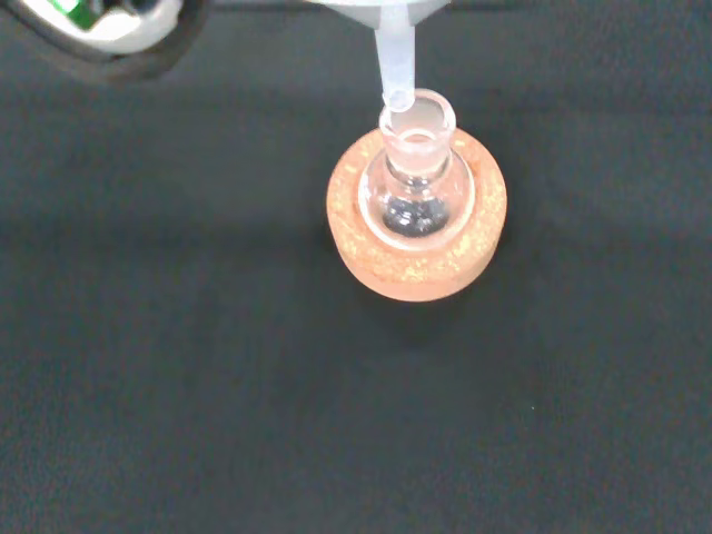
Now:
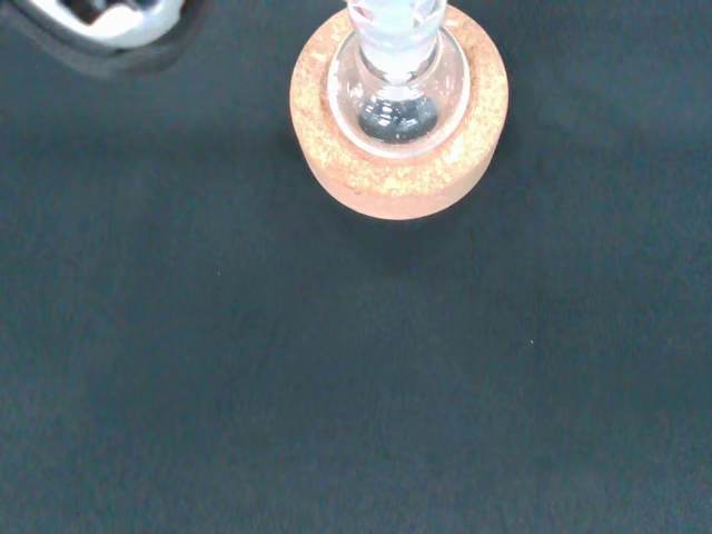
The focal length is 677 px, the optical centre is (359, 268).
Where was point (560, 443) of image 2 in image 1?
[559, 498]
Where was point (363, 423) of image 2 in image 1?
[386, 479]
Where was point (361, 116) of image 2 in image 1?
[385, 216]
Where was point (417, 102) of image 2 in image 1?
[432, 205]
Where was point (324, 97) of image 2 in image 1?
[355, 201]
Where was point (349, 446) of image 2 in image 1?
[375, 500]
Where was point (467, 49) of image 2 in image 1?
[472, 164]
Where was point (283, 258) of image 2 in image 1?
[318, 334]
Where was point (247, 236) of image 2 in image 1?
[288, 315]
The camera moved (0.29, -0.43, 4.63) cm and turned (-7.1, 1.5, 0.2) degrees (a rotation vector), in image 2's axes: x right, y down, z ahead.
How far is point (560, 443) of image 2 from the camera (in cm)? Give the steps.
Match in image 1: (559, 498)
Lens distortion: small
Without the rotation = (559, 498) rotated by (7.1, -1.5, -0.2) degrees = (534, 406)
Parallax in y = 406 - 443 = -37 px
Pixels from centre = 406 - 268 = 138 px
Depth = (focal length * move down - pixels from centre * move ahead) / parallax = (677 * (-0.43) - 138 * 4.63) / (-37) = (-291.11 - 638.94) / (-37) = -930.05 / (-37) = 25.1 cm
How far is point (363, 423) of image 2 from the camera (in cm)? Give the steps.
Match in image 1: (386, 479)
Lens distortion: small
Without the rotation = (386, 479) rotated by (7.1, -1.5, -0.2) degrees = (368, 390)
Parallax in y = 390 - 423 = -33 px
Pixels from centre = 390 - 268 = 122 px
Depth = (focal length * move down - pixels from centre * move ahead) / parallax = (677 * (-0.43) - 122 * 4.63) / (-33) = (-291.11 - 564.86) / (-33) = -855.97 / (-33) = 25.9 cm
